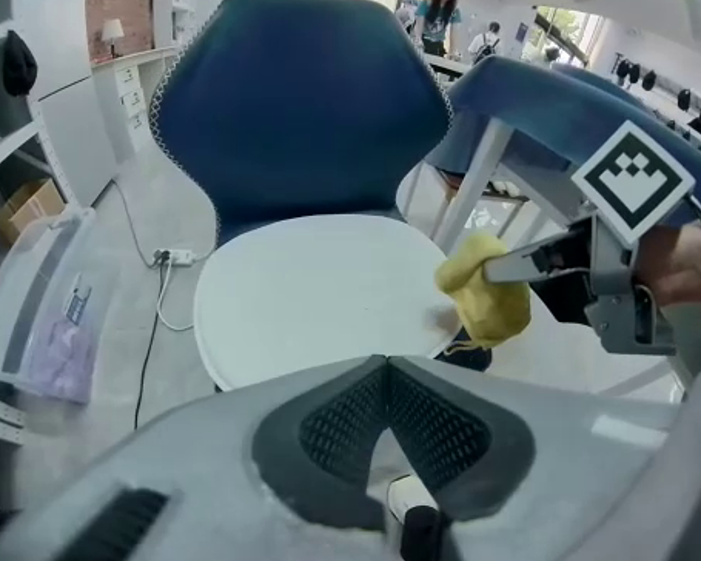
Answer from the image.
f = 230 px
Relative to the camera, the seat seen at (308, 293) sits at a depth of 35.1 centimetres.
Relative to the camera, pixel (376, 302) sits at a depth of 35.6 centimetres.
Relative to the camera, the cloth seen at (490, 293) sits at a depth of 22.6 centimetres.
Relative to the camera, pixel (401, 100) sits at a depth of 31.6 centimetres.
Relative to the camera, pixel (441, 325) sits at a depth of 33.4 centimetres.
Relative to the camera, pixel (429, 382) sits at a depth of 8.4 centimetres.
